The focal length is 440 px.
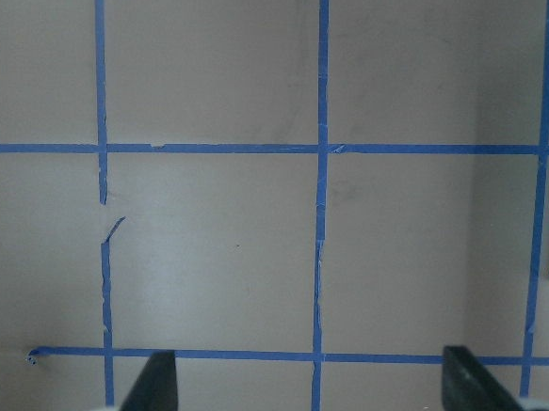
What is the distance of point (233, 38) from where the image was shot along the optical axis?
0.472 metres

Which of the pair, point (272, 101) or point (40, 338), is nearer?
point (272, 101)

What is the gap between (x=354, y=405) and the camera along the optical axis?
0.518m

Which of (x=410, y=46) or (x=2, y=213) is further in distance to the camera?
(x=2, y=213)

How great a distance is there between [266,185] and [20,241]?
29.5 centimetres

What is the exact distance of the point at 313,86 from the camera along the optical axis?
475 mm

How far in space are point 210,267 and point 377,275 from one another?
190 mm

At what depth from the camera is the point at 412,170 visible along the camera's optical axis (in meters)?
0.481

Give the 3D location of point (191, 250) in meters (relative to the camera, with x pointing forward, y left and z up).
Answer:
(0.503, 0.095, -0.052)

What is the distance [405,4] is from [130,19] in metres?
0.296

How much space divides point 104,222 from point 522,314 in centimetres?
48.6

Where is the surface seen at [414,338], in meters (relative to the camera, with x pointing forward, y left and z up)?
(0.504, -0.161, -0.152)

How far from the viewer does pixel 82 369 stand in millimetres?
527

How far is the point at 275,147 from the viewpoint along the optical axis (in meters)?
0.484

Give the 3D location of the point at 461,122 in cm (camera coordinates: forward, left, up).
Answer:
(47.3, -20.3, 9.0)

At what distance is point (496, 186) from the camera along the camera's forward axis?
480mm

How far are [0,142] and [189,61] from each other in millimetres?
237

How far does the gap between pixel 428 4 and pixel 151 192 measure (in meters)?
0.364

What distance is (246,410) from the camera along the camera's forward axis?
0.524 metres

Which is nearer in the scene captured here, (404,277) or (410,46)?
(410,46)

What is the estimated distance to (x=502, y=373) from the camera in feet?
1.659
